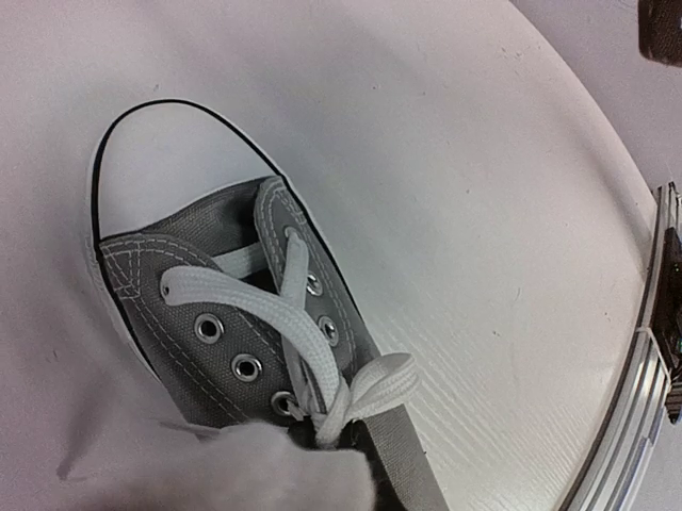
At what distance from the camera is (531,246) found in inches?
8.99

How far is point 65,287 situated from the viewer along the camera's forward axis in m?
0.12

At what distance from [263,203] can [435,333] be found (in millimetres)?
117

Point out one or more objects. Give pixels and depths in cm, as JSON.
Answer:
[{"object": "grey canvas low sneaker", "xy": [212, 277], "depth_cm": 9.4}]

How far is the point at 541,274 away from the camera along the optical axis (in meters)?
0.23

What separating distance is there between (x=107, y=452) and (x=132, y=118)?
15.5 centimetres

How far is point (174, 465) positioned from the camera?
0.12 meters

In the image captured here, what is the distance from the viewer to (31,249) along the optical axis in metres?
0.12

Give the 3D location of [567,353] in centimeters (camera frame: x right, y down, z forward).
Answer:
(16.8, 7.5, 21.5)

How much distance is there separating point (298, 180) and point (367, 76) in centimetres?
9.8

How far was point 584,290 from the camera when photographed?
24.1 centimetres

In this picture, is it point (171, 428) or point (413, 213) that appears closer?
point (171, 428)

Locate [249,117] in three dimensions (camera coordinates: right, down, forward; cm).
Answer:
(-4.3, -6.9, 18.0)

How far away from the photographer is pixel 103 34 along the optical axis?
0.16 metres

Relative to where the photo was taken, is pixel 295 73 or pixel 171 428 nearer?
pixel 171 428

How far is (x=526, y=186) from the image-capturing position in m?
0.25

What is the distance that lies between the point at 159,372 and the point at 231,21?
0.21 metres

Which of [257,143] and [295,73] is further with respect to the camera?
[295,73]
